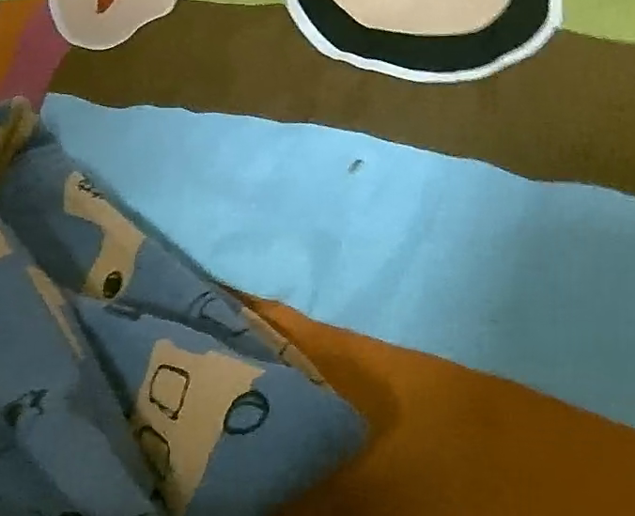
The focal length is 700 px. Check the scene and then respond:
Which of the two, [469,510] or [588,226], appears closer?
[469,510]

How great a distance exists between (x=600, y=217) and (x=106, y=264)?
14.7 cm

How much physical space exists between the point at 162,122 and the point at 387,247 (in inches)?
4.25

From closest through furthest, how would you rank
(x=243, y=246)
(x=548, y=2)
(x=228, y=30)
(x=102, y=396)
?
(x=102, y=396) → (x=243, y=246) → (x=548, y=2) → (x=228, y=30)

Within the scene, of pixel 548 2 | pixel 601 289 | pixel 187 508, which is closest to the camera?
pixel 187 508

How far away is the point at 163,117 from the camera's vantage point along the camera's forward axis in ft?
0.851

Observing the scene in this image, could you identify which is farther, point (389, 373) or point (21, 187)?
point (21, 187)

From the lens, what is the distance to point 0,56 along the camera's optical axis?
0.324m

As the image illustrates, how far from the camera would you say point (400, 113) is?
0.736 feet

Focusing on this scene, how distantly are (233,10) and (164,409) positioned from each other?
199 mm

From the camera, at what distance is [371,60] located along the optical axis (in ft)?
0.798

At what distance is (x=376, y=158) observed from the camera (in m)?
0.216

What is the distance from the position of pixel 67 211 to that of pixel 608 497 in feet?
0.616

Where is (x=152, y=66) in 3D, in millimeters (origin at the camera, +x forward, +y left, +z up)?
(282, 65, 82)

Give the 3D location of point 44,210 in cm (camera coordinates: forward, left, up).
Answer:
(23.3, 9.4, 1.9)

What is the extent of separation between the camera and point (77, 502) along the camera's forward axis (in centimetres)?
12.6

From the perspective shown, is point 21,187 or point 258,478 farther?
point 21,187

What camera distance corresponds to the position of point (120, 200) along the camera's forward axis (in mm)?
236

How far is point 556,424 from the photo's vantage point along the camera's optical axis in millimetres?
156

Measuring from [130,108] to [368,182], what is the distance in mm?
113

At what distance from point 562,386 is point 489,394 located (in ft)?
0.060

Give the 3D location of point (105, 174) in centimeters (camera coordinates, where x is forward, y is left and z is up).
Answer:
(24.9, 7.6, 3.2)

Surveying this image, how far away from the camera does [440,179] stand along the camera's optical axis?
20.5 centimetres
